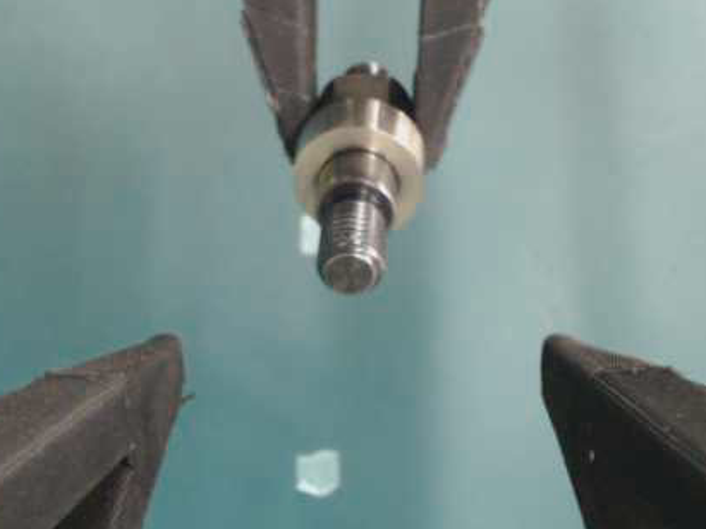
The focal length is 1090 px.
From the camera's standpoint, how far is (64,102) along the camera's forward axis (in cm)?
34.6

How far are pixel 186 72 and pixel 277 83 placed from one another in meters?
0.18

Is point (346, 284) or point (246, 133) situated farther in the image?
point (246, 133)

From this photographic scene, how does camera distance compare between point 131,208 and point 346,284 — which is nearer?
point 346,284

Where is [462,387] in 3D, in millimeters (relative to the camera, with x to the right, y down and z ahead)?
(30, 34, 300)

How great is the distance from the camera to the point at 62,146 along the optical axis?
13.25 inches

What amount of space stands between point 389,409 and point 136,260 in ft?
0.28

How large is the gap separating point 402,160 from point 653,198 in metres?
0.18

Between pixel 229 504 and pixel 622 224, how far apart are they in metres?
0.14

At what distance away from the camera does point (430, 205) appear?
331mm

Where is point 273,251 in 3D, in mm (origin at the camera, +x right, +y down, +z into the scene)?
(-23, -4, 321)

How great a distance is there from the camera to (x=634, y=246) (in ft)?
1.07

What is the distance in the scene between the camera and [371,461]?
0.29m

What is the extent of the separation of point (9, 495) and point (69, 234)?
22.4 cm

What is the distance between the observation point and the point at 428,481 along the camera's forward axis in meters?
0.29

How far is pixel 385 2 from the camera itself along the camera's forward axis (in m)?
0.37

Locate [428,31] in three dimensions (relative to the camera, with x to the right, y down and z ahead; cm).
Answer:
(1.2, -3.6, 17.2)

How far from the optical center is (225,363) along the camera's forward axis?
0.30 m

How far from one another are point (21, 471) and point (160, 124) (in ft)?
0.80

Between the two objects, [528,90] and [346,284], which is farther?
[528,90]

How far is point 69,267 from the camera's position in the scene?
1.033ft
